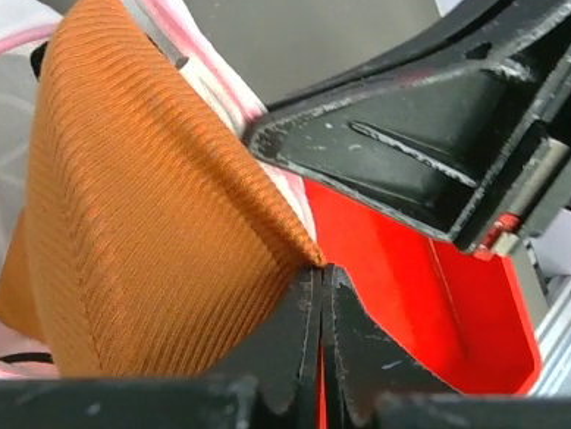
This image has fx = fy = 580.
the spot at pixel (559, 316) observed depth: 73.1 cm
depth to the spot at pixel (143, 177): 14.6 cm
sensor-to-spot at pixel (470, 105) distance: 18.7 cm
